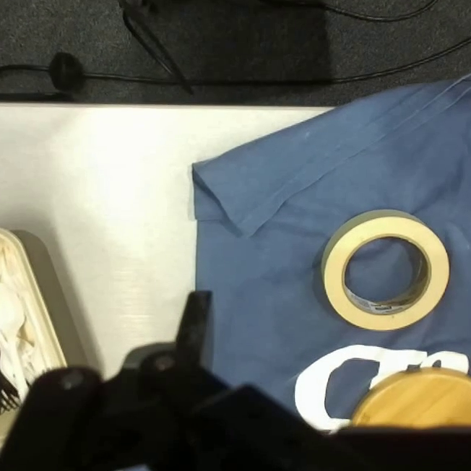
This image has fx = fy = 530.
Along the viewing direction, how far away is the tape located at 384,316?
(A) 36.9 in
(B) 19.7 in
B
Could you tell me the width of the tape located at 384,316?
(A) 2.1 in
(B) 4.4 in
B
